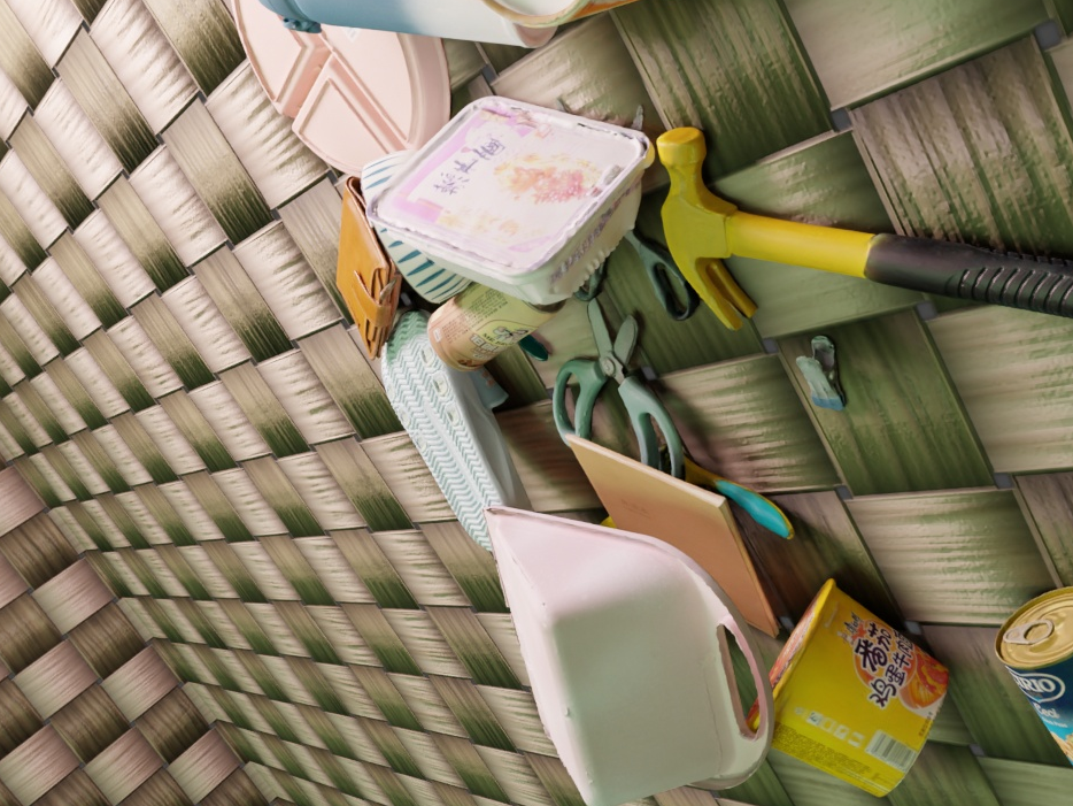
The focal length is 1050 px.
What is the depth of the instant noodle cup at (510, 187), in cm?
70.5
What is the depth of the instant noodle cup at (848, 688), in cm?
78.9
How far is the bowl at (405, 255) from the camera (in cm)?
80.1
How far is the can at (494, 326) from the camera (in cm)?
83.5
